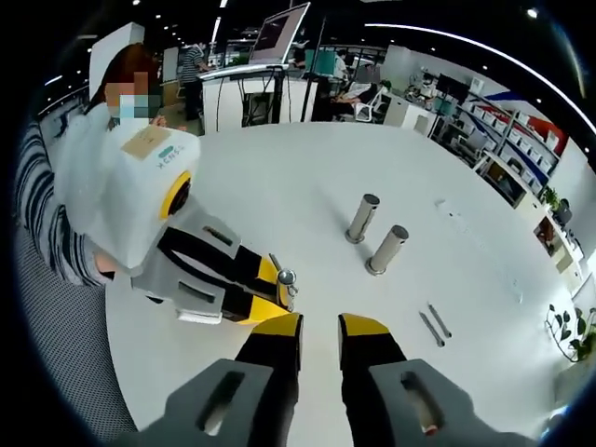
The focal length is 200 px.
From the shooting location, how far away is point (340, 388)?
127 mm

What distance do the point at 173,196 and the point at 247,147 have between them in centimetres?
36.0

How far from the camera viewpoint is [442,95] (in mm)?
2450

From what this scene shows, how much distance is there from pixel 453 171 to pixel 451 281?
1.653ft

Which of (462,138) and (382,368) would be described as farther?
(462,138)

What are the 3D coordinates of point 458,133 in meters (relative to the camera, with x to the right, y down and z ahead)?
(3.447, -2.180, 3.193)

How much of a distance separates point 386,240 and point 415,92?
4788 millimetres

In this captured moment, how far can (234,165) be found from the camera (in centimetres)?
33.1

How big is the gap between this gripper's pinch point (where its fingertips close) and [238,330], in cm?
8.0

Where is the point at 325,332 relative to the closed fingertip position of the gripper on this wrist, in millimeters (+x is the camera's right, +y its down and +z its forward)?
(10, 36, 39)

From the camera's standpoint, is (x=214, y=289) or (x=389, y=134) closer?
(x=214, y=289)

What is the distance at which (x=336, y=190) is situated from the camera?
1.044ft

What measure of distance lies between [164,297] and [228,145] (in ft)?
1.261

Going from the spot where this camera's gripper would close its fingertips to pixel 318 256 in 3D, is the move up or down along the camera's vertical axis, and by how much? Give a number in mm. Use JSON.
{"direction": "up", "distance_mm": 29}

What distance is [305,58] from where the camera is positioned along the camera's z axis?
1260 mm

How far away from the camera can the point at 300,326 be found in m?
0.093

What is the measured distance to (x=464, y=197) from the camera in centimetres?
41.0

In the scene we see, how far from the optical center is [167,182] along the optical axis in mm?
63

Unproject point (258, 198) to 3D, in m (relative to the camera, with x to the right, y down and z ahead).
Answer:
(-0.075, -0.042, 0.277)

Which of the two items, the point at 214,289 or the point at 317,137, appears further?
the point at 317,137

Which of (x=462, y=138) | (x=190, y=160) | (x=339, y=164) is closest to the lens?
(x=190, y=160)

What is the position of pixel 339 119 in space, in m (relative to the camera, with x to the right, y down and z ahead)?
(0.357, -1.306, 2.109)

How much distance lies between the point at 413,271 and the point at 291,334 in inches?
7.91

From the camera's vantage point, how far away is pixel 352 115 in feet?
6.639

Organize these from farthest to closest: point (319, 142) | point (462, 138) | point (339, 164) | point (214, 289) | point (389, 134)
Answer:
point (462, 138) > point (389, 134) > point (319, 142) > point (339, 164) > point (214, 289)

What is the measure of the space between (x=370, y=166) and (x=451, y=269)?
27.2 cm

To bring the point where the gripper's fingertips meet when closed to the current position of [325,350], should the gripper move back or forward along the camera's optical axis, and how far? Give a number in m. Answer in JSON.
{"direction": "forward", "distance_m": 0.026}
